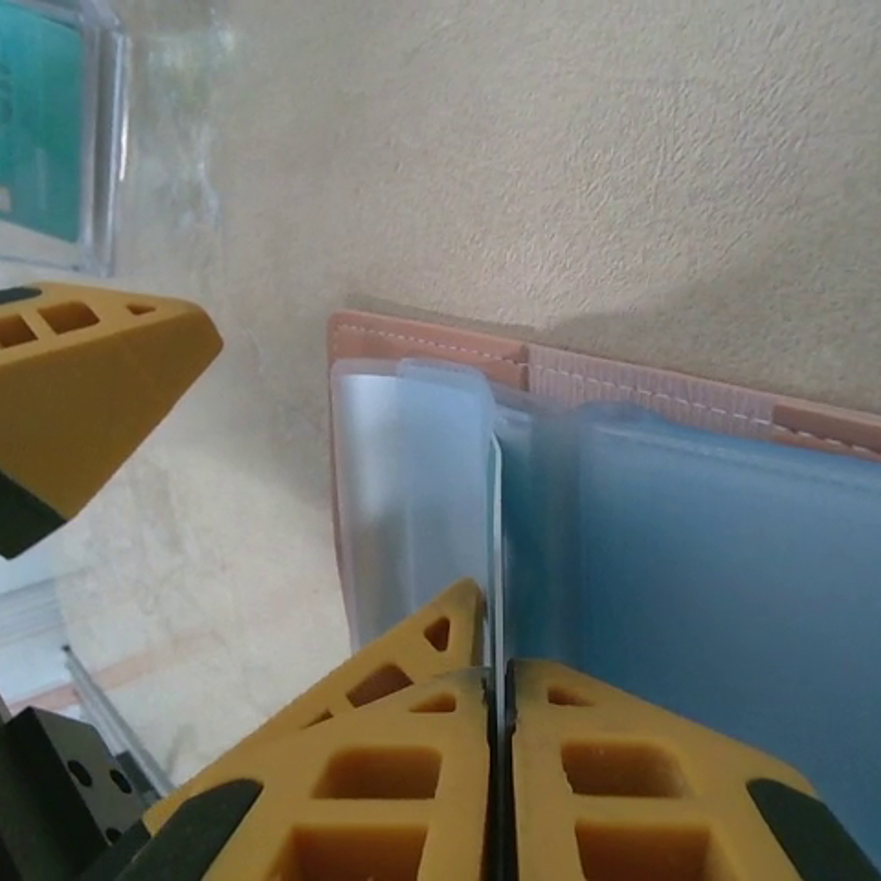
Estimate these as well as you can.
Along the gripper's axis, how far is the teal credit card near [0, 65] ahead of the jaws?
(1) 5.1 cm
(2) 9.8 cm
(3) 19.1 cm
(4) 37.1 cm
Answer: (3) 19.1 cm
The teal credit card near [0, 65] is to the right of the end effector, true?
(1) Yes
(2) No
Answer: (2) No
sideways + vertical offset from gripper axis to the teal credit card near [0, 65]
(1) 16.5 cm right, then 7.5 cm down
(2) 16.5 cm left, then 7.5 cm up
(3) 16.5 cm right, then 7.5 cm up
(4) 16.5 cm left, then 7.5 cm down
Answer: (2) 16.5 cm left, then 7.5 cm up
